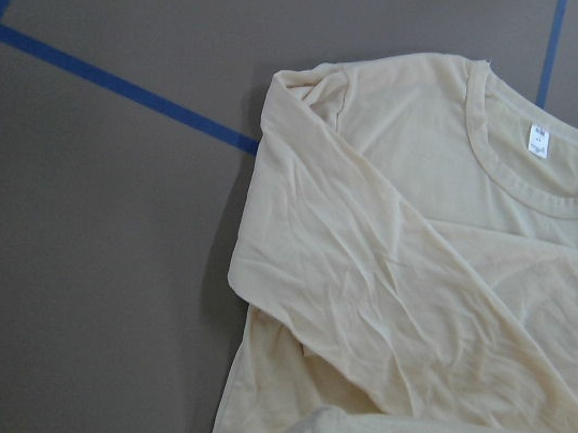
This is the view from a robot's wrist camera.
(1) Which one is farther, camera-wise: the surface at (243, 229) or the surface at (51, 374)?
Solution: the surface at (243, 229)
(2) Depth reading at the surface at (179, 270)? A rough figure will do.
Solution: about 313 mm
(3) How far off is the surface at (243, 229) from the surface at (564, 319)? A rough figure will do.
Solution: about 276 mm
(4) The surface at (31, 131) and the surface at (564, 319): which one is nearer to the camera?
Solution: the surface at (31, 131)
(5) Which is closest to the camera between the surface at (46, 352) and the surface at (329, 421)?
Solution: the surface at (329, 421)
